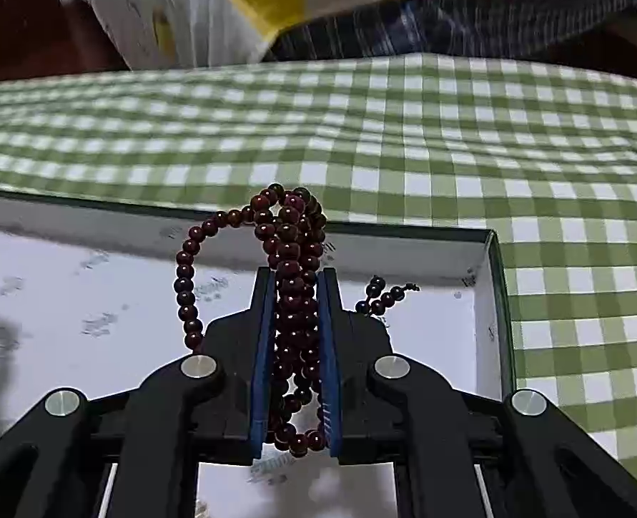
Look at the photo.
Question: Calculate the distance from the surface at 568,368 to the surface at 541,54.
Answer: Just about 78 cm.

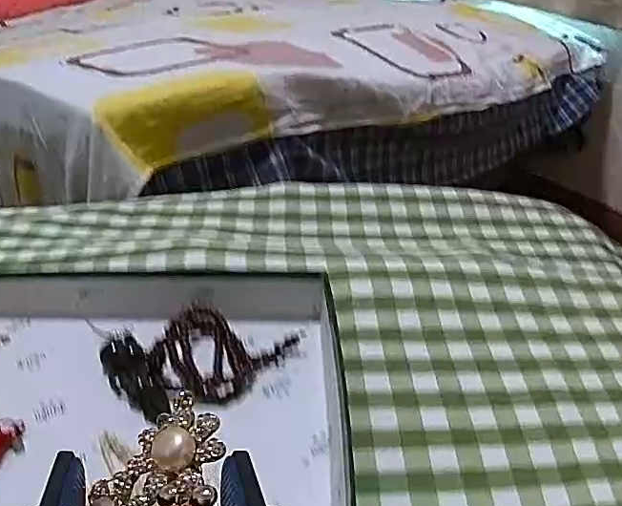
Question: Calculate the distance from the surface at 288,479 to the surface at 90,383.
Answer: Just about 13 cm.

